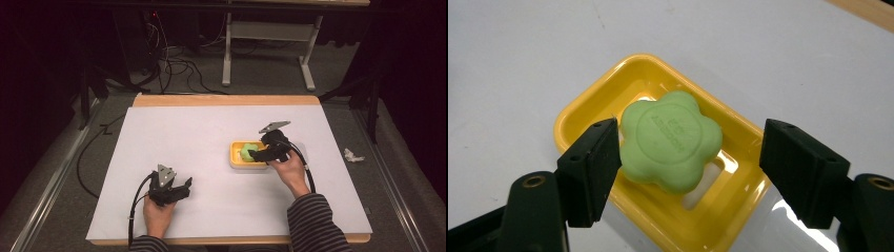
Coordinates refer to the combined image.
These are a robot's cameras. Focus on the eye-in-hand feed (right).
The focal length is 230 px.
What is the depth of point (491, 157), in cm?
17.0
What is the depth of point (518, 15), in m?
0.229
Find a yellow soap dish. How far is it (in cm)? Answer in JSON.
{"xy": [578, 108], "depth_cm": 15.1}
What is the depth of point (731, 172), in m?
0.161
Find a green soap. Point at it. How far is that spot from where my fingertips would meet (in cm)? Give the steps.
Where the fingertips would meet: at (688, 139), depth ~ 11.2 cm
Green soap: at (672, 141), depth ~ 13.0 cm
Forward = object depth - fingertip depth = 13.0 - 11.2 = 1.8 cm
Right of the fingertips ~ -0.8 cm
Down from the fingertips ~ 0.3 cm
Total distance = sqrt(forward**2 + right**2 + down**2) = sqrt(1.8**2 + (-0.8)**2 + 0.3**2) = 2.0 cm
